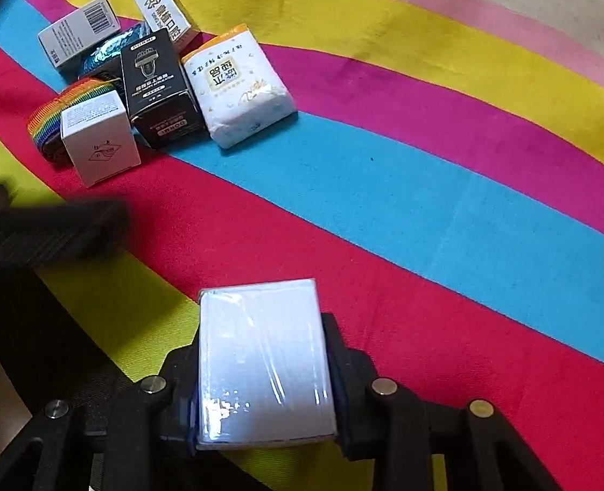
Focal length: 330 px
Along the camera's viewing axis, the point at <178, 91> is 16.5 centimetres out.
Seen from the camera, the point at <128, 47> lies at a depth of 18.2 centimetres.
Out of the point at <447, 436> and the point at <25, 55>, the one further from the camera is the point at <25, 55>.
